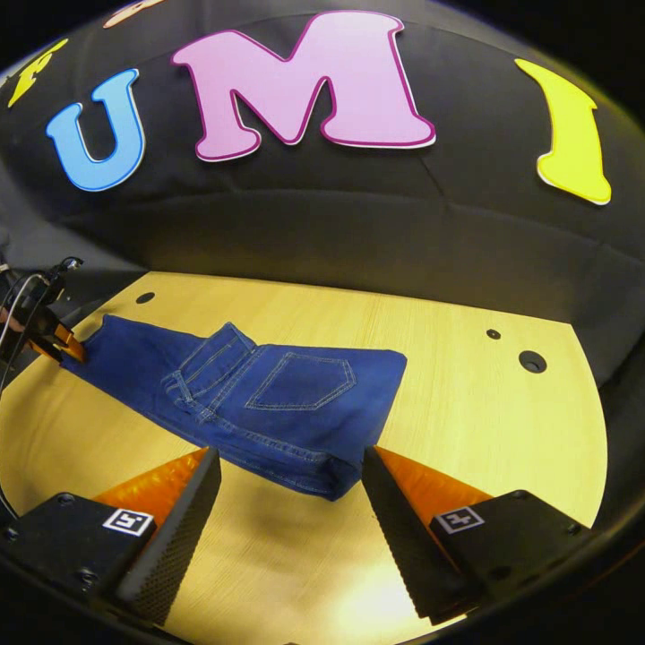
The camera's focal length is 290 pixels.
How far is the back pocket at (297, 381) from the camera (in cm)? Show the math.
True size ~ 12.4 cm
Edges: (263, 381), (356, 381)
Apparent size = 356 - 263 = 93 px
Depth = focal length * true size / apparent size = 290 * 12.4 / 93 = 38.7 cm
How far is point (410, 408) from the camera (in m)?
0.327
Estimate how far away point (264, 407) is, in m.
0.351
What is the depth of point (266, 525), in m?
0.232
